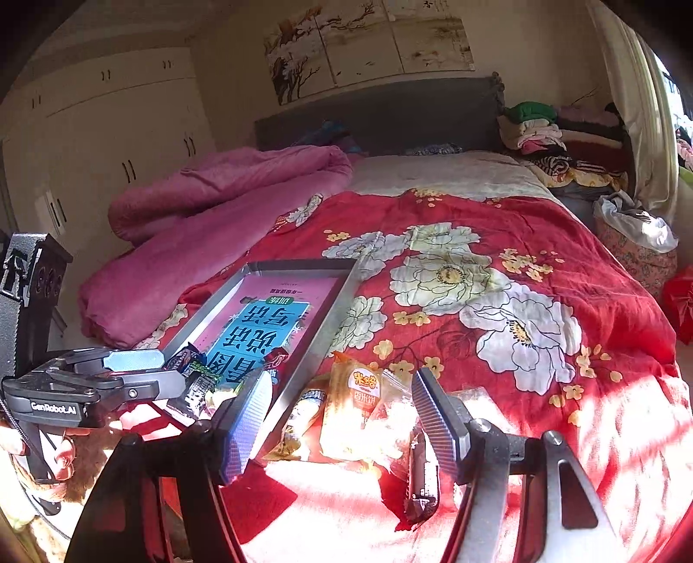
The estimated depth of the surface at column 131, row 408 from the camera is 10.7 inches.
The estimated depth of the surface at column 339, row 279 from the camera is 15.9 inches.
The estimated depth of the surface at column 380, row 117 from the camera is 66.9 inches.
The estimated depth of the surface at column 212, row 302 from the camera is 16.0 inches.
